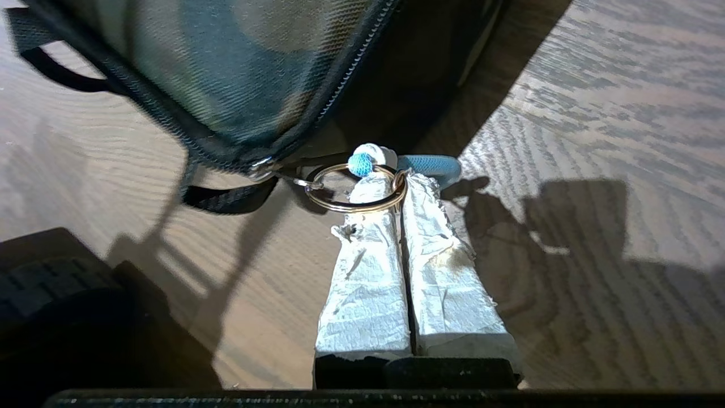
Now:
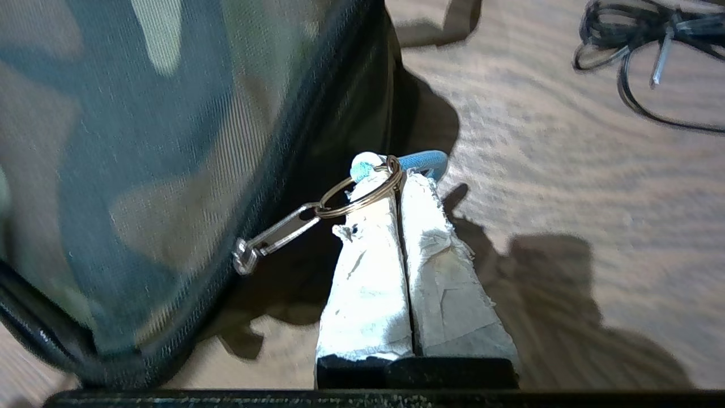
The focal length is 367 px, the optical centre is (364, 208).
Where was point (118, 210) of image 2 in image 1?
out of view
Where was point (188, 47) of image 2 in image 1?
out of view
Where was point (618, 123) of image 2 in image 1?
out of view
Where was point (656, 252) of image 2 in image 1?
out of view
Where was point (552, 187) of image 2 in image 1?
[689, 35]
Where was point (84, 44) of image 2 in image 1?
out of view
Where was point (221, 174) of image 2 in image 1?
out of view
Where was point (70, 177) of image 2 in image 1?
out of view
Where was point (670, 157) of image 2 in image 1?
out of view
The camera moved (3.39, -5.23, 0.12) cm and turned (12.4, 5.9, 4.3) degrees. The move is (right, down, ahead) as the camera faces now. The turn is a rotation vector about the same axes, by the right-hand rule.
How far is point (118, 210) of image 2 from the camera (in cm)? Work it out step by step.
Same point in image 1: out of view, so can't triangulate
Estimated depth ~ 14.0 cm
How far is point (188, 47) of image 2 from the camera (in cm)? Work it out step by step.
Same point in image 1: out of view, so can't triangulate
Estimated depth ~ 13.2 cm
